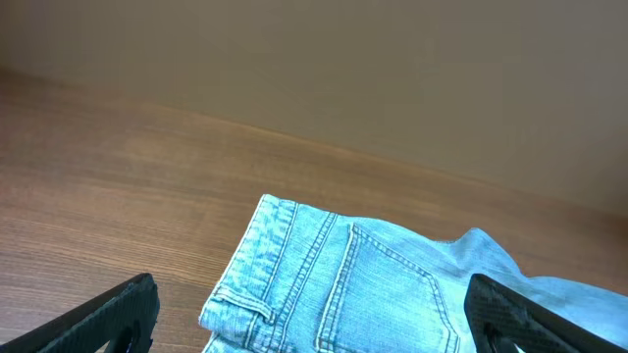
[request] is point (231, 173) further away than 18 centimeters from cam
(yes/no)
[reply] Yes
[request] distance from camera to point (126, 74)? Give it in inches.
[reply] It's about 21.8 inches away.
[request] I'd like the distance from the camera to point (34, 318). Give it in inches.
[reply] About 8.9 inches from the camera.
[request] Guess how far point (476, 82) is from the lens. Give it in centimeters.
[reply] Its depth is about 55.8 centimeters.
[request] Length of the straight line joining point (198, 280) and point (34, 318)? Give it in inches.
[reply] It comes to 4.5 inches.
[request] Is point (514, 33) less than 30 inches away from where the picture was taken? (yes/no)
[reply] Yes
